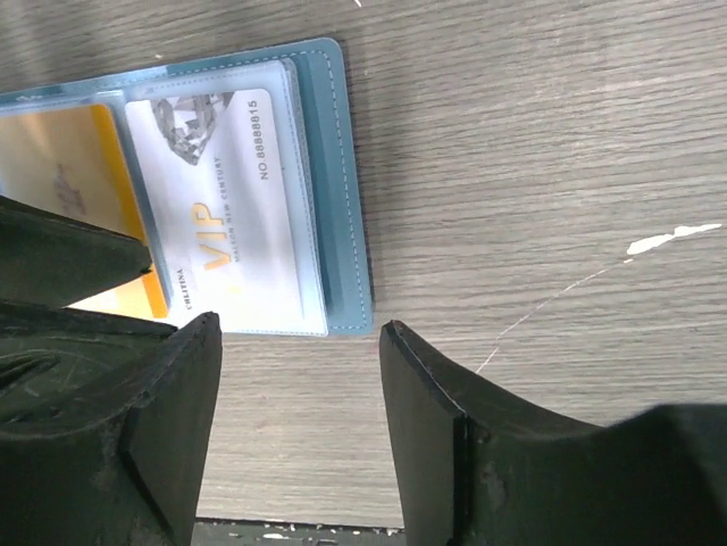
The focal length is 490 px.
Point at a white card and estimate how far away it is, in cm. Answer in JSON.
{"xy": [205, 135], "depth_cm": 16.2}
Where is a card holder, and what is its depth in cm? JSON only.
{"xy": [177, 116], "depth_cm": 16.1}
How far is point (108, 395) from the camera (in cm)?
8.6
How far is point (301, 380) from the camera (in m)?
0.218
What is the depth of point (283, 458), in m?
0.243
